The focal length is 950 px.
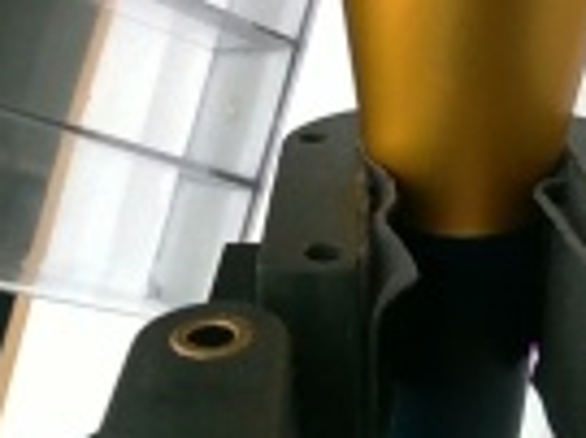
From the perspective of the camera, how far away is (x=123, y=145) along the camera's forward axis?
0.247 m

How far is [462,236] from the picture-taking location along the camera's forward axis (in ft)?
0.312

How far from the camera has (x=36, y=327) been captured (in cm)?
41.9

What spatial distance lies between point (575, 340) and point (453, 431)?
0.019 meters

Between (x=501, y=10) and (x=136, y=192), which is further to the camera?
(x=136, y=192)

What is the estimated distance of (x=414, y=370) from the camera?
0.098 metres

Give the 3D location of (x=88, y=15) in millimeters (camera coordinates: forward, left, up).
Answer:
(239, 49, 50)

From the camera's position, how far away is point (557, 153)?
0.096 m

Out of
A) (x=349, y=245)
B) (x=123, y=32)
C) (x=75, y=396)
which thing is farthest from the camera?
(x=75, y=396)

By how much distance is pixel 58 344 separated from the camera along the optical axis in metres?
0.387

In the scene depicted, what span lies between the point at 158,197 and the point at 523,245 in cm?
16.9

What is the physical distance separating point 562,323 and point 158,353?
41 millimetres

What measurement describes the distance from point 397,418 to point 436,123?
0.106 ft

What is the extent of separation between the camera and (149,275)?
257mm

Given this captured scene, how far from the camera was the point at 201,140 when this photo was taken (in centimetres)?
25.8

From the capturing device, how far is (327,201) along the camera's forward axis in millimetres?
91

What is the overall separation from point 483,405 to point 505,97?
0.034 m

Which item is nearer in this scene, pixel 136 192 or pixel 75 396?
pixel 136 192

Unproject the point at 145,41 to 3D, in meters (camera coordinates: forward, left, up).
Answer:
(0.247, 0.037, 0.045)

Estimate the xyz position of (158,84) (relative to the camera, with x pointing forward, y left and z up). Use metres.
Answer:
(0.250, 0.034, 0.035)

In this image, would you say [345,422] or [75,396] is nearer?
[345,422]

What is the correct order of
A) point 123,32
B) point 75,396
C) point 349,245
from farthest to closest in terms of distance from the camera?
point 75,396 > point 123,32 > point 349,245
